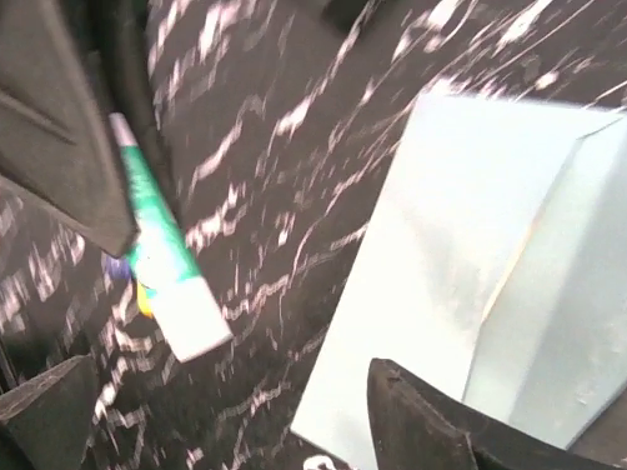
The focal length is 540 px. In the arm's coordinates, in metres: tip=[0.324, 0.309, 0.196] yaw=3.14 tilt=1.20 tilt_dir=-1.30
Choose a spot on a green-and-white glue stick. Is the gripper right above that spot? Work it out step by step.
Green-and-white glue stick: at (184, 305)
Spot straight below the gripper: (428, 399)
Gap right in the image ≈ -0.019 m
Gap up in the image ≈ 0.021 m
Image right, in the arm's axes = (cos(yaw), sin(yaw)) = (cos(3.14), sin(3.14)) = (-1.000, 0.002)
Image up, in the arm's axes = (-sin(yaw), cos(yaw)) = (-0.002, -1.000)
Move = gap right × image right + gap up × image up = -0.019 × (-1.000, 0.002) + 0.021 × (-0.002, -1.000) = (0.019, -0.021) m
New position = tip + move = (0.324, 0.309) + (0.019, -0.021) = (0.343, 0.288) m
Length of the move = √(0.019² + (-0.021)²) = 0.028 m
Lined up (within 0.02 m)? 0.028 ≥ 0.02, so no
